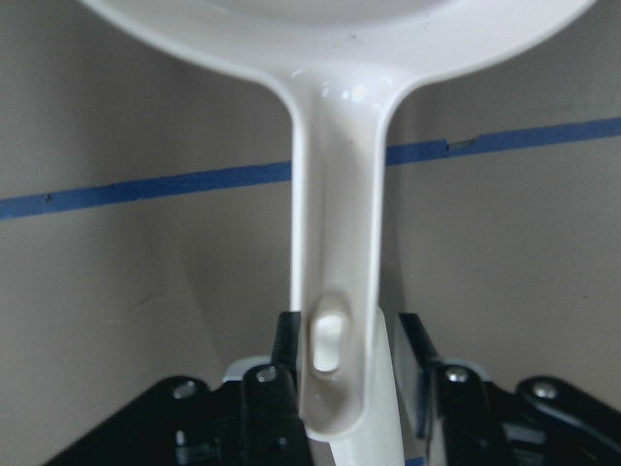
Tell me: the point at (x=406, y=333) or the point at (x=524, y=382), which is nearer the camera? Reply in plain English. The point at (x=524, y=382), by the look of it.
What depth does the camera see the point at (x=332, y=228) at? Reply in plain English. Estimated at 18.0 centimetres.
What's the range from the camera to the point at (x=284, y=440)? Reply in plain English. I'd say 8.4 centimetres.
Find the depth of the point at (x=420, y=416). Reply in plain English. Roughly 12.2 centimetres from the viewpoint.
